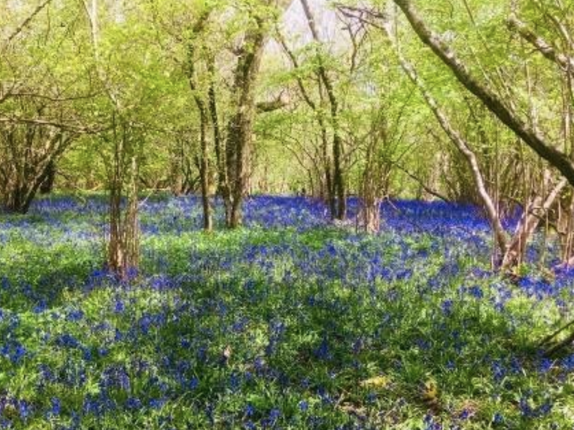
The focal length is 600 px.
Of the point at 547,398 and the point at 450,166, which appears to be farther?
the point at 450,166

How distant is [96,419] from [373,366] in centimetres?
263

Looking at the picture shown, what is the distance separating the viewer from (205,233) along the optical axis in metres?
14.1

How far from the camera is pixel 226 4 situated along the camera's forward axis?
11.5 metres

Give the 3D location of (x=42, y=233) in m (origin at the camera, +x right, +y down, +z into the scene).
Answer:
(-5.72, 0.44, 14.06)

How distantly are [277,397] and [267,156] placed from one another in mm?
32857

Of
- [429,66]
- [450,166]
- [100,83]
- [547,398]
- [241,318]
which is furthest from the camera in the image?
[450,166]

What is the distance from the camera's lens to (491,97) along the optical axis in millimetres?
5324

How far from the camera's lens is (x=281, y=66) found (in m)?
25.9

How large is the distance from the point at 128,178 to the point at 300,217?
32.6 ft

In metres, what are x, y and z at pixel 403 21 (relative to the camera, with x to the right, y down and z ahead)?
(2.58, -4.29, 13.44)

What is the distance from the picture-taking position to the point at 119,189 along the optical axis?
919 cm

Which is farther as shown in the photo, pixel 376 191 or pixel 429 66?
pixel 376 191

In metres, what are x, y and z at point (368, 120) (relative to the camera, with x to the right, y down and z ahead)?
(2.14, -2.48, 15.86)

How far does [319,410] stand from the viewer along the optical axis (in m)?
4.79

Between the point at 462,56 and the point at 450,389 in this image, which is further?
the point at 462,56

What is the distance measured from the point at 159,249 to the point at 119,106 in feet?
12.2

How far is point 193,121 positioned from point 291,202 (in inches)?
326

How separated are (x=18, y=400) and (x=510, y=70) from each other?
336 inches

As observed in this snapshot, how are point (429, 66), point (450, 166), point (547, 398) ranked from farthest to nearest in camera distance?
point (450, 166), point (429, 66), point (547, 398)

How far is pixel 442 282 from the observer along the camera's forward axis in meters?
8.70

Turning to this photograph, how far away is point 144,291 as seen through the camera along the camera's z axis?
8.19m

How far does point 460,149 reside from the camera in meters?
10.3
